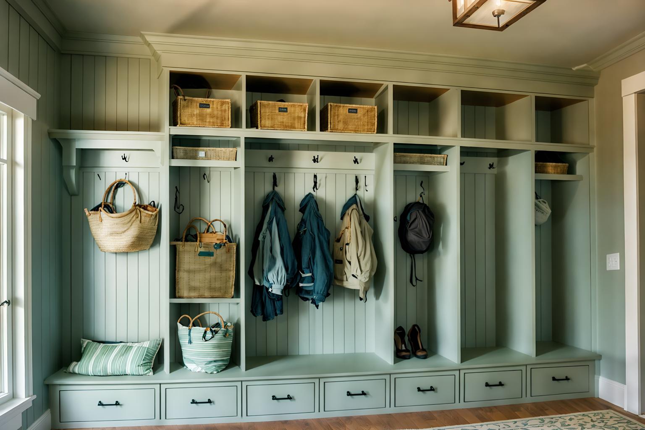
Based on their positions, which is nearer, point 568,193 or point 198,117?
point 198,117

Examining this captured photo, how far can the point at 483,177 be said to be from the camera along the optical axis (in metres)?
4.03

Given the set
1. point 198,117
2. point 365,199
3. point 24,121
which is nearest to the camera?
point 24,121

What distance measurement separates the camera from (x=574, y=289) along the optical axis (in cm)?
396

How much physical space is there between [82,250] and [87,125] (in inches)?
34.4

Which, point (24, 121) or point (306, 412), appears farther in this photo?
point (306, 412)

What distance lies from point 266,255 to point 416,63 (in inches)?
70.2

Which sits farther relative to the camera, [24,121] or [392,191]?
[392,191]

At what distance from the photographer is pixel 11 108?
2533mm

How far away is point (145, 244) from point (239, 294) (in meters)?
0.74

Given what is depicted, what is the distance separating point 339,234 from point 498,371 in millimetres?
1543

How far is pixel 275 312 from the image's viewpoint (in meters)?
3.48

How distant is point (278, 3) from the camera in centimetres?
283

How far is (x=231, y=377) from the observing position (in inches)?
125

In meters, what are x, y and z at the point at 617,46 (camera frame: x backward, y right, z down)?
(-3.52, 2.14, -1.23)

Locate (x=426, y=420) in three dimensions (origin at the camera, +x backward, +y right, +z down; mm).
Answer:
(-3256, 703, 1387)

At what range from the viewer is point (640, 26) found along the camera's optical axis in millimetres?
3186

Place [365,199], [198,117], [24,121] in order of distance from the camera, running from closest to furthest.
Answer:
[24,121]
[198,117]
[365,199]

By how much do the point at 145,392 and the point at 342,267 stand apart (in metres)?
1.57

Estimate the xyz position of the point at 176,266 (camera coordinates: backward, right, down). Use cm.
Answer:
(-329, -99, 35)

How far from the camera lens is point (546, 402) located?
3609mm

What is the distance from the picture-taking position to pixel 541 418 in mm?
3303

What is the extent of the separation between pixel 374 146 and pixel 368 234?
0.70m
